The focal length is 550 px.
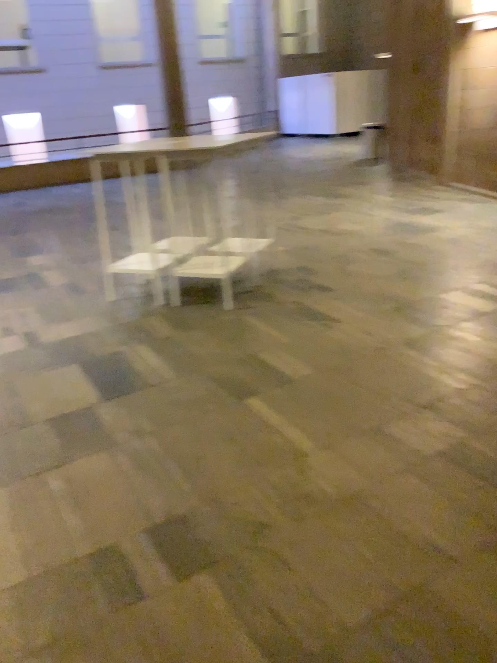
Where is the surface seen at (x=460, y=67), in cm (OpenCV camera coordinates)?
(93, -111, 239)

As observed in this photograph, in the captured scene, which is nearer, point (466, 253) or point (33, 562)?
point (33, 562)

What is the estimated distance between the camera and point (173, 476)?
2.36 m

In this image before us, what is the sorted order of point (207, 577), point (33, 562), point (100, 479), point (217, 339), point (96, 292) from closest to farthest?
1. point (207, 577)
2. point (33, 562)
3. point (100, 479)
4. point (217, 339)
5. point (96, 292)

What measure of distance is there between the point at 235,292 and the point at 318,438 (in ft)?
7.09

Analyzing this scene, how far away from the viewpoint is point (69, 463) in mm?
2492

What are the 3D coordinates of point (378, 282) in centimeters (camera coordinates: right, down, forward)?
(106, -34, 446)

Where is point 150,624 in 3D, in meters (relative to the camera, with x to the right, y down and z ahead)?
(-0.30, 0.92, 1.69)

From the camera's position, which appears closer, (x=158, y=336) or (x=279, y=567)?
(x=279, y=567)

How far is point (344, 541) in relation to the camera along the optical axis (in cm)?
195

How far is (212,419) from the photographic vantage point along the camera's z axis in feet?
9.09

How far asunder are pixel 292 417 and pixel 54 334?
6.74ft

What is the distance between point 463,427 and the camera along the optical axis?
8.36ft

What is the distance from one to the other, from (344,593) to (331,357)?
1708 mm

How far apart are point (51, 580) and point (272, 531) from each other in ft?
2.55

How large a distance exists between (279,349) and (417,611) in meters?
1.96

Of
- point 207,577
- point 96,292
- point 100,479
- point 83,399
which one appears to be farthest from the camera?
point 96,292

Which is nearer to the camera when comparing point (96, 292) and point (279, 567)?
point (279, 567)

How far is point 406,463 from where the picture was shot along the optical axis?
91.7 inches

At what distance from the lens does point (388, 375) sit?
3055 mm

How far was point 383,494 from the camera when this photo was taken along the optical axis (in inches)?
85.0

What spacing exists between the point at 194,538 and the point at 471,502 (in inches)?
41.4

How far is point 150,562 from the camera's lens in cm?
192
